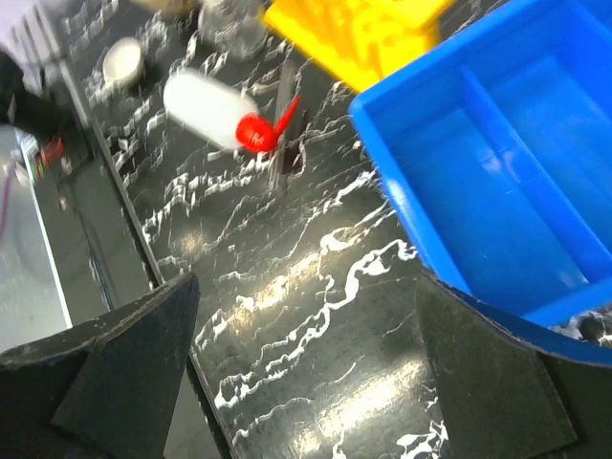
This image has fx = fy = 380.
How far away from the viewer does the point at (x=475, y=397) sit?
Close to 0.095 m.
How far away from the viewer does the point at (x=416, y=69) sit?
Close to 0.271 m.
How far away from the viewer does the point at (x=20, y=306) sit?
Close to 0.487 m.
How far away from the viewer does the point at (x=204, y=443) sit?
Close to 0.347 m.
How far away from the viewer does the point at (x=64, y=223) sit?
Close to 0.496 m.
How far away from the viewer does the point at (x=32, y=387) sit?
Close to 0.060 m.
